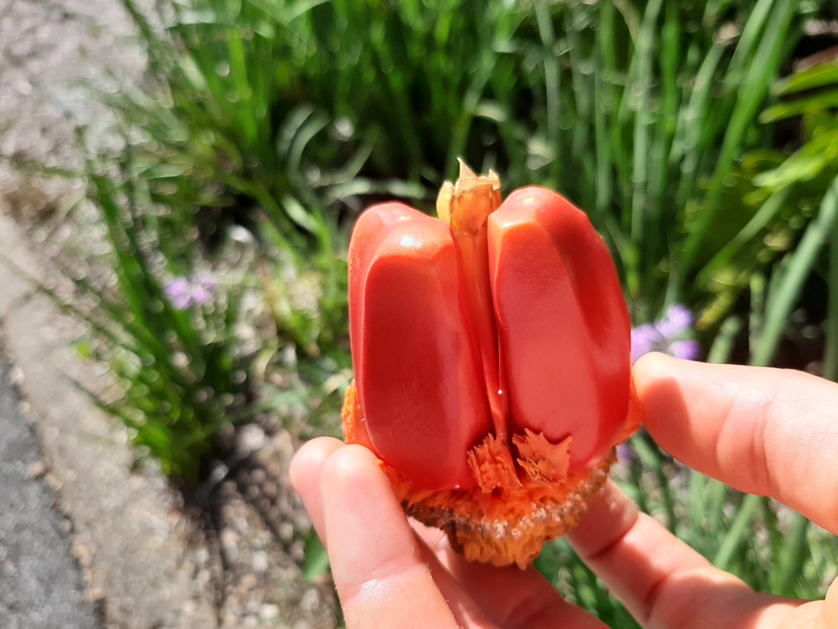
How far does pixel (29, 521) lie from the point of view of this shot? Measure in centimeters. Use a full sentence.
The z-distance from the camera to pixel (29, 521) is 47.0cm.
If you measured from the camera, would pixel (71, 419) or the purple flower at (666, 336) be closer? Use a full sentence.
In the depth comparison of pixel (71, 419) and the purple flower at (666, 336), the closer one is the purple flower at (666, 336).
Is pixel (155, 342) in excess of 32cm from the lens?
Yes
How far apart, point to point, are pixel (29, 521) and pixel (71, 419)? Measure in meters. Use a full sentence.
distance from pixel (29, 521) to pixel (71, 419) is roughly 0.066m
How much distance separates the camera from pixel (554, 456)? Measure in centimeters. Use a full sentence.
Looking through the camera, pixel (554, 456) is about 29.9cm away.
